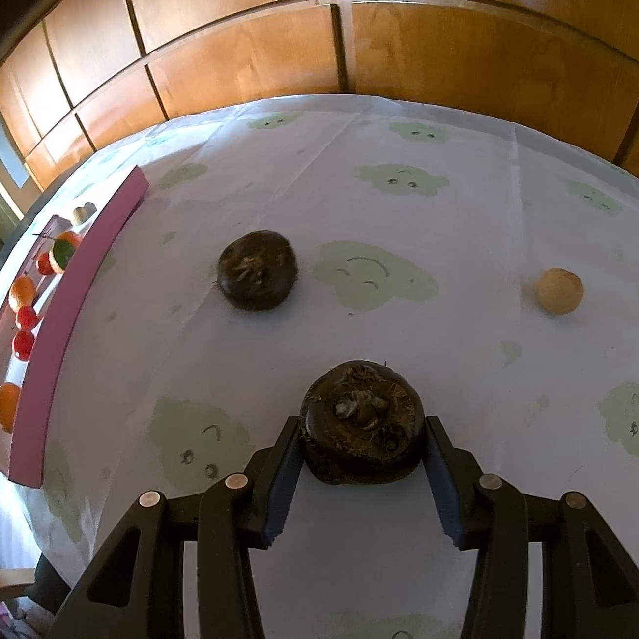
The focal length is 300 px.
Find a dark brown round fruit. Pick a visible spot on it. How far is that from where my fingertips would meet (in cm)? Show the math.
Where the fingertips would meet: at (365, 426), depth: about 12.9 cm
Dark brown round fruit: at (362, 416), depth: about 10.3 cm
Forward = object depth - fingertip depth = 10.3 - 12.9 = -2.6 cm
Right of the fingertips: about -0.1 cm
Down from the fingertips: about -1.1 cm
Total distance = sqrt(forward^2 + right^2 + down^2) = sqrt((-2.6)^2 + (-0.1)^2 + (-1.1)^2) = 2.8 cm
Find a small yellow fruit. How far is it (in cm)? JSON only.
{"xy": [561, 291], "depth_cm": 13.4}
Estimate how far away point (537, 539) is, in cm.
6.2
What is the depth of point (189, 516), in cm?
6.4
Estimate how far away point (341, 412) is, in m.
0.103
